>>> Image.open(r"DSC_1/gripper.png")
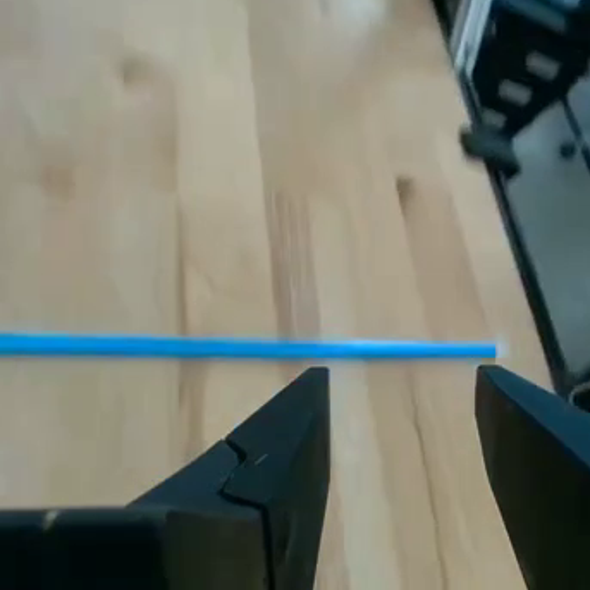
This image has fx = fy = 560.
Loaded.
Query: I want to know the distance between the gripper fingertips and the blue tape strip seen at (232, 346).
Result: 15.6 cm
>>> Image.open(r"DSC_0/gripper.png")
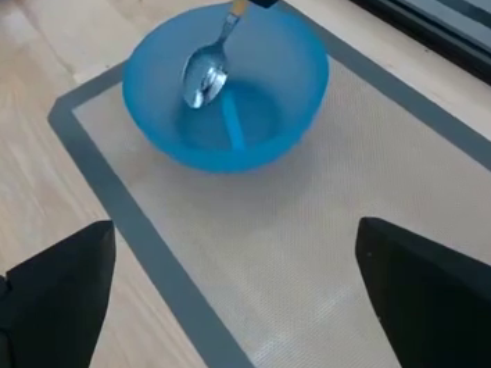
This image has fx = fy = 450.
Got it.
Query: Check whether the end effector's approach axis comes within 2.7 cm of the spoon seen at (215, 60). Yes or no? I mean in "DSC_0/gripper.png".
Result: Yes
